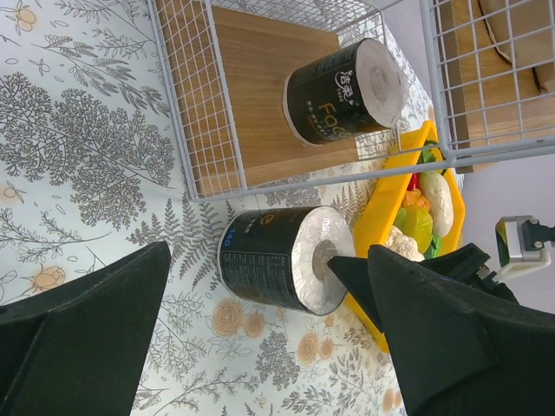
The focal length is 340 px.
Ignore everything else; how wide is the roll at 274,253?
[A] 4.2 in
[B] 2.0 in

A

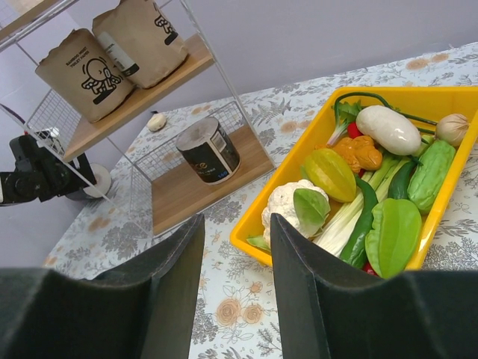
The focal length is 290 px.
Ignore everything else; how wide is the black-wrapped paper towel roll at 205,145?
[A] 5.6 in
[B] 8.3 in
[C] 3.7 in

C

